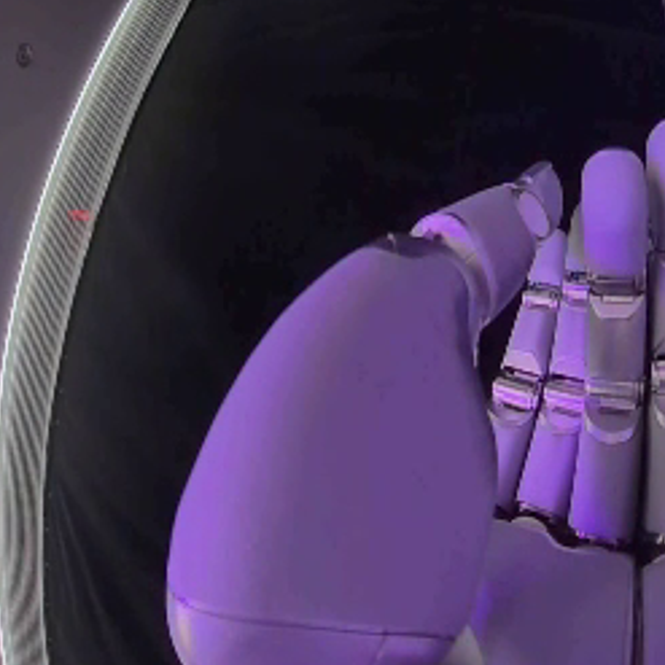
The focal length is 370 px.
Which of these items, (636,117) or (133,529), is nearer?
(636,117)

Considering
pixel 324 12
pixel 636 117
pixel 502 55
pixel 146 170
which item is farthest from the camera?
pixel 146 170

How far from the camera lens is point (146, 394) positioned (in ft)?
3.17

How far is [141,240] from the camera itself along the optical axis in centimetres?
105.7

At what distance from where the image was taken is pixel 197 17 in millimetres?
1131

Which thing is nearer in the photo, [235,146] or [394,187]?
[394,187]

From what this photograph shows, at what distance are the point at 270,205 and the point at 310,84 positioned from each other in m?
0.27

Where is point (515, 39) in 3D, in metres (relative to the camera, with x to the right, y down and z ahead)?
(0.368, -0.517, 0.608)

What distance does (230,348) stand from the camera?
2.783ft

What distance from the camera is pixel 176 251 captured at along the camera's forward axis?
97.2 centimetres

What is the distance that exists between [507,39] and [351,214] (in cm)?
46.9

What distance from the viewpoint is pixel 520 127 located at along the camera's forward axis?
23.39 inches

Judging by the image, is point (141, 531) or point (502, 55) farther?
point (141, 531)

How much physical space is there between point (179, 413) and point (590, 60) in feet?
3.81

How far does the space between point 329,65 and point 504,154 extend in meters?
0.48

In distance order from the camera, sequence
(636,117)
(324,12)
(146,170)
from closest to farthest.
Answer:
1. (636,117)
2. (324,12)
3. (146,170)

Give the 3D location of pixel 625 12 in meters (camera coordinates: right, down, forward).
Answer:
(0.615, -0.585, 0.489)

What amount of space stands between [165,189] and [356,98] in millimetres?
625

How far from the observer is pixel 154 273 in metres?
1.00

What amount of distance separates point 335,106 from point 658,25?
2.564 ft

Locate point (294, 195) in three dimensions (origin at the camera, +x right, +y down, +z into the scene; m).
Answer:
(-0.092, -0.246, 0.811)

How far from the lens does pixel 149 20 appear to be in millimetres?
1148

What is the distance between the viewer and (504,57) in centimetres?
61.7
